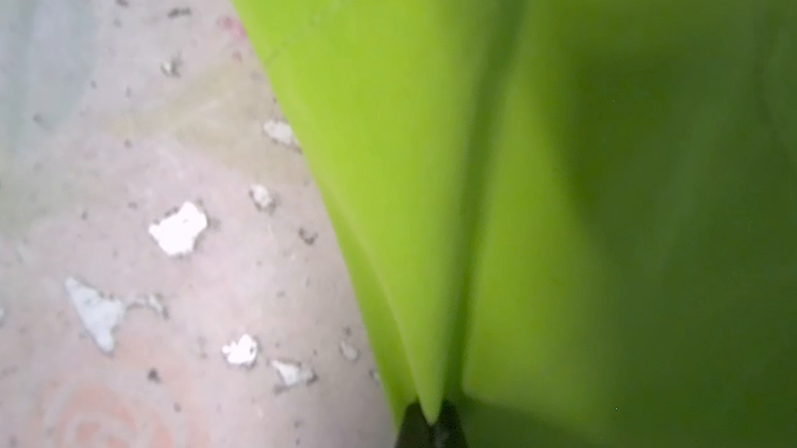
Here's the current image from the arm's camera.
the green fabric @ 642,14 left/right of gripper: right
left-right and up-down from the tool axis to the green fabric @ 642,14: right: 4.7 centimeters / up: 7.4 centimeters
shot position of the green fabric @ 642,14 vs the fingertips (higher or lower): higher
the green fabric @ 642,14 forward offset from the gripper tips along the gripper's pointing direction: 3.5 centimeters
